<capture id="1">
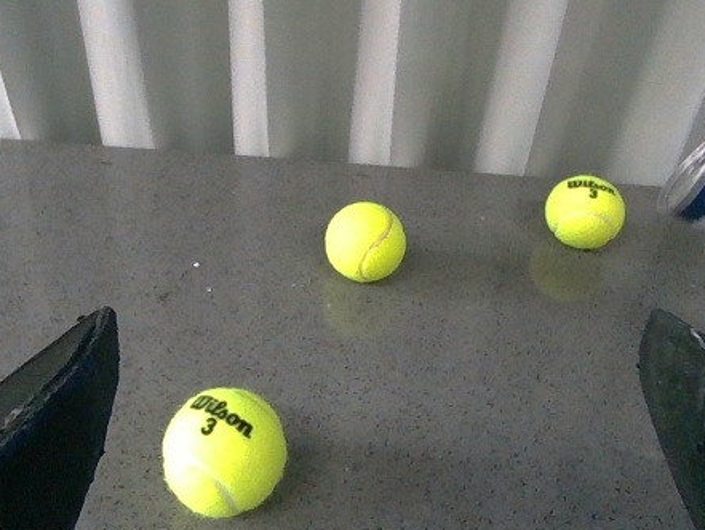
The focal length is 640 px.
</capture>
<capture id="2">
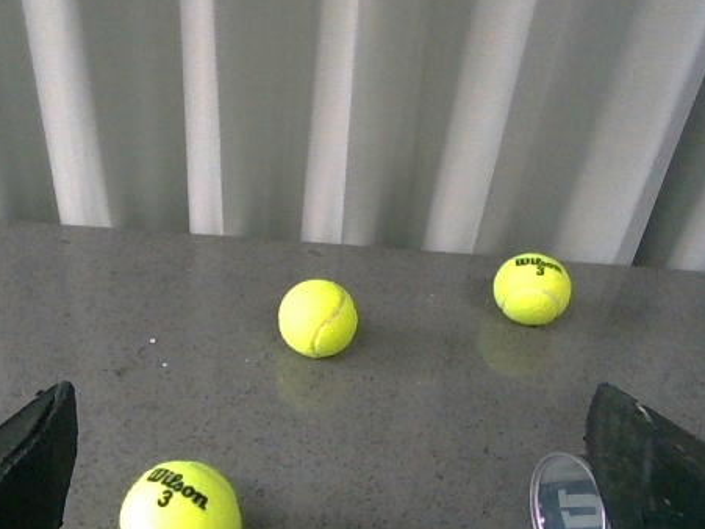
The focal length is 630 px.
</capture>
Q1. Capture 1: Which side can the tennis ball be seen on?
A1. left

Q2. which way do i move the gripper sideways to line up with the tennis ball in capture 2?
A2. left

